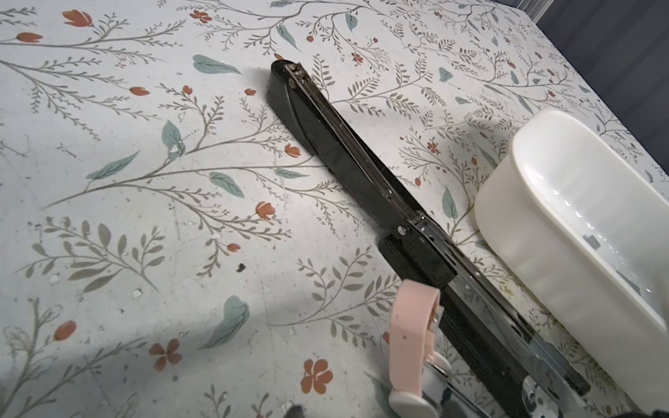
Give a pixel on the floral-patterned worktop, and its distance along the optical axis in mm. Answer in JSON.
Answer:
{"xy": [24, 241], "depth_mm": 172}

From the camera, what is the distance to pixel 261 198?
0.227 metres

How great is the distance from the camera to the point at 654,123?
0.584m

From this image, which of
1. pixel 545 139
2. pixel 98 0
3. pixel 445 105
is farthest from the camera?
pixel 445 105

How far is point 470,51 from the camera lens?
1.555 feet

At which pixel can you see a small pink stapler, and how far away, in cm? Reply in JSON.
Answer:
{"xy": [412, 335], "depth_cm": 14.2}

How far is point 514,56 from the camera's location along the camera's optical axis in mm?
535

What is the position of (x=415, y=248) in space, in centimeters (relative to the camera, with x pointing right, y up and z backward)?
(5.2, -2.3, -22.2)

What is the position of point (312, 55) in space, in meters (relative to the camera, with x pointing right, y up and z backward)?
(-0.018, 0.128, -0.331)

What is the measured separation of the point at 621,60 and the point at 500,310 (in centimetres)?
67.2

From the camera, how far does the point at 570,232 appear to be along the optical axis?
0.702ft

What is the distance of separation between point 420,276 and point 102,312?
0.543 feet

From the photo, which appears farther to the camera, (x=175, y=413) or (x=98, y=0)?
(x=98, y=0)

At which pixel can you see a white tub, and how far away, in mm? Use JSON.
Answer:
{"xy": [525, 235], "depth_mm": 241}

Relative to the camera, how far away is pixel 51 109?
0.211 meters

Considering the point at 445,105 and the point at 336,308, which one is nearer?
the point at 336,308

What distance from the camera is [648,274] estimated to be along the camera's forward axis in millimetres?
318

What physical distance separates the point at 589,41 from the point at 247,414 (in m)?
0.828

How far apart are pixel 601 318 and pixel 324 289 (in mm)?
188

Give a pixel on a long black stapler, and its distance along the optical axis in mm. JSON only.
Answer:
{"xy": [337, 136], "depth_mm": 242}

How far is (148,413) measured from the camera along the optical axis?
152mm
